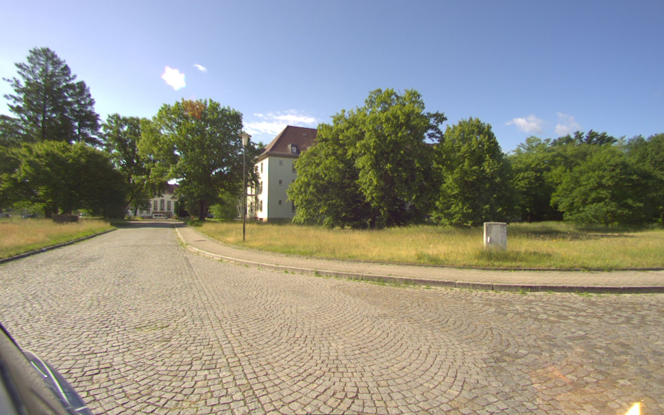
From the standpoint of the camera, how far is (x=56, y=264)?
37.7 feet

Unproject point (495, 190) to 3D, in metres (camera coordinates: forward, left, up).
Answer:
(38.81, -19.01, 1.69)

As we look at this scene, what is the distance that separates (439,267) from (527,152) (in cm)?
7384

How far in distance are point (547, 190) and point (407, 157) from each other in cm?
4777

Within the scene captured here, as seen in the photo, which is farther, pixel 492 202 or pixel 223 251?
pixel 492 202

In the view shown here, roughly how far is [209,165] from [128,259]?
36.9 m

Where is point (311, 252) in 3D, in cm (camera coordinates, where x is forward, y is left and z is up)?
(1226, 54, -160)

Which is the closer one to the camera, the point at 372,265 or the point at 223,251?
the point at 372,265

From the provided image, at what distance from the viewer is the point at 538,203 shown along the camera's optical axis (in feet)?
196

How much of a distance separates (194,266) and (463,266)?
8043 millimetres

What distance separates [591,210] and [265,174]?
155 ft

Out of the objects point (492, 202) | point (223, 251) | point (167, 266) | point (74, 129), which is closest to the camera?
point (167, 266)

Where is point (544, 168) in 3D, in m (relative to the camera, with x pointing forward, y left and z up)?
(63.35, -39.98, 6.66)

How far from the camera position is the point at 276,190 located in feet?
200

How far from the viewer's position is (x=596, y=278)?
8187mm

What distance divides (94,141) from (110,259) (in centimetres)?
6381

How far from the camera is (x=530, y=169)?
216 feet

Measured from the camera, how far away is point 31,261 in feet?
40.7

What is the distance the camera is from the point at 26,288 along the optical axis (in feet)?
23.6

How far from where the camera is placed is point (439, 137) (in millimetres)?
32888

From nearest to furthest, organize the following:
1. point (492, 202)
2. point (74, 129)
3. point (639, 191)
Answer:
point (492, 202), point (639, 191), point (74, 129)

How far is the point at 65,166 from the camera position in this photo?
147 feet

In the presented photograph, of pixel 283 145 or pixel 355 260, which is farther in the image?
pixel 283 145
